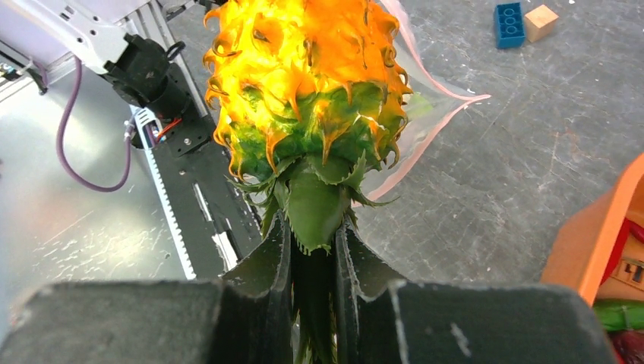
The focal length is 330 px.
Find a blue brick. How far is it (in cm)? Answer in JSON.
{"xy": [508, 23], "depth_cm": 46.0}
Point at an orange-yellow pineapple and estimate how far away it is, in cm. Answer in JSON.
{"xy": [307, 83], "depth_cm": 11.9}
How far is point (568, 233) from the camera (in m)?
0.33
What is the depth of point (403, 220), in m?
0.43
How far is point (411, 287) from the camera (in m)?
0.03
